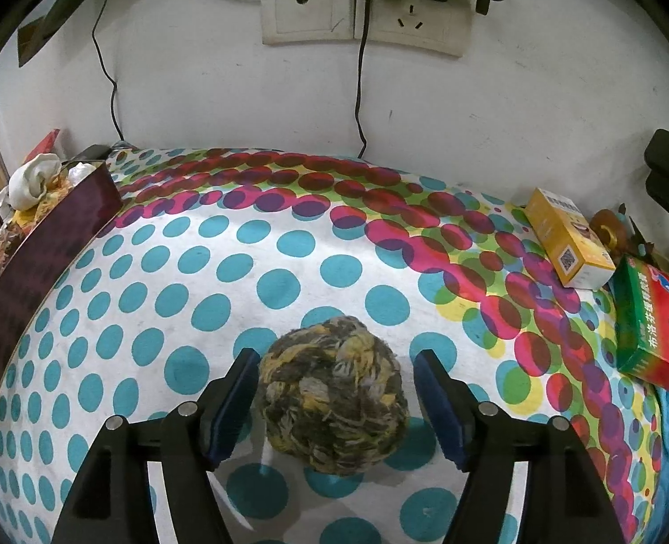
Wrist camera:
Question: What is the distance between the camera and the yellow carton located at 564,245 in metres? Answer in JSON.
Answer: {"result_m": 0.146}

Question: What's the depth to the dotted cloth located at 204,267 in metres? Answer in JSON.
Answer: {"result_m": 0.160}

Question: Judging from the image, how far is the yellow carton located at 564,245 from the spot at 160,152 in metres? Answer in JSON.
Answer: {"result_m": 0.454}

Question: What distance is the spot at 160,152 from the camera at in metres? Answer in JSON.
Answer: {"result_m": 0.291}

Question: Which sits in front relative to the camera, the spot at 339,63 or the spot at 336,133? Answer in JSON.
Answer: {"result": "spot at 339,63"}

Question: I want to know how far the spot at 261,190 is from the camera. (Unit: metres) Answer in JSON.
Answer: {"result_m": 0.213}

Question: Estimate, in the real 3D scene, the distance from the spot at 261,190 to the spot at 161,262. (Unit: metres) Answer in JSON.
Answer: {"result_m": 0.099}

